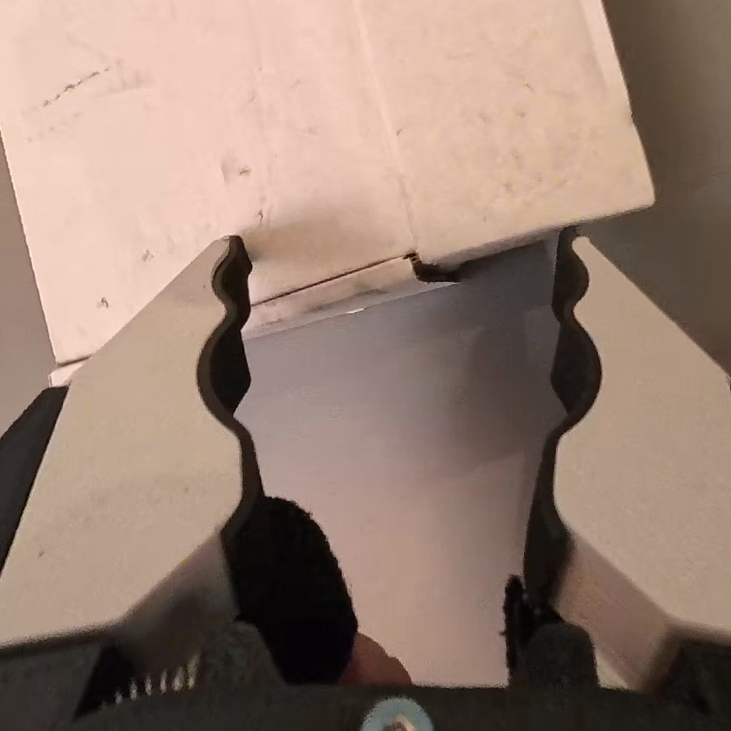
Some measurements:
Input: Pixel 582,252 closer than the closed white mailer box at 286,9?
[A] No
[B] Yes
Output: [B]
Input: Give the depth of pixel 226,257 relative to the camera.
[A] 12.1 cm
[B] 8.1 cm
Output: [A]
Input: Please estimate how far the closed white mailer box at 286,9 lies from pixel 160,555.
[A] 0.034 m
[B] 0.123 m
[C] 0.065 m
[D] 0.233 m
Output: [B]
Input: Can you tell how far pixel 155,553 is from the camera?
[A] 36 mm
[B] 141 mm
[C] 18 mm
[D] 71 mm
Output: [D]
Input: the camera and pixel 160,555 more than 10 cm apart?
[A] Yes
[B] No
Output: [B]
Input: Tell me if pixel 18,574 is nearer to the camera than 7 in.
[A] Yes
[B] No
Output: [A]
